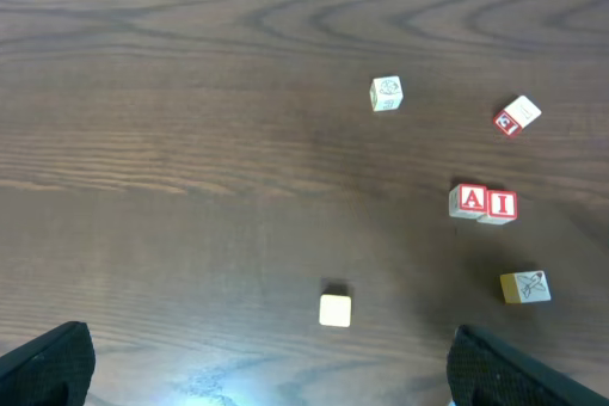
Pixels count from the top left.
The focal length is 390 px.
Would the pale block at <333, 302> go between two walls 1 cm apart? No.
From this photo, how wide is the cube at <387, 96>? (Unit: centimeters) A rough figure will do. 4 cm.
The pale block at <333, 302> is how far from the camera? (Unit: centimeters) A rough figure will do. 40 cm.
